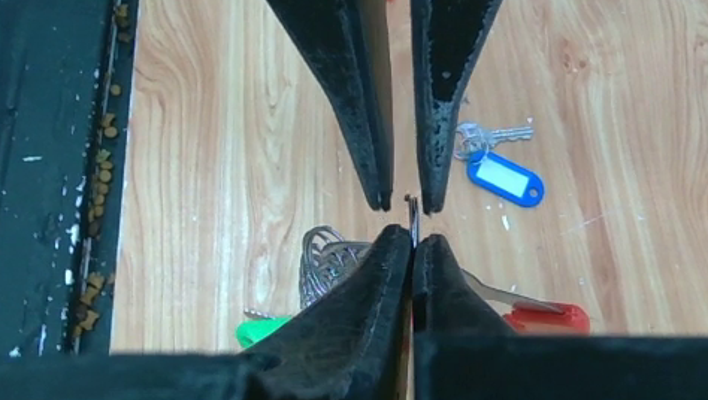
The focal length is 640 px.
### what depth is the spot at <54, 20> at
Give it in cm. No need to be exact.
40 cm.

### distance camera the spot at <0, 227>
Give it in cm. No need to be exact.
36 cm.

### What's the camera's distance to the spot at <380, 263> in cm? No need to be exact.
12 cm.

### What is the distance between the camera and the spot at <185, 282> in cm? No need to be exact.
35 cm.

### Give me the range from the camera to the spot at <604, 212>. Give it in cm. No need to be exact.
37 cm.

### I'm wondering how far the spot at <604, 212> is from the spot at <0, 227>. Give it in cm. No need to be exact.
33 cm.

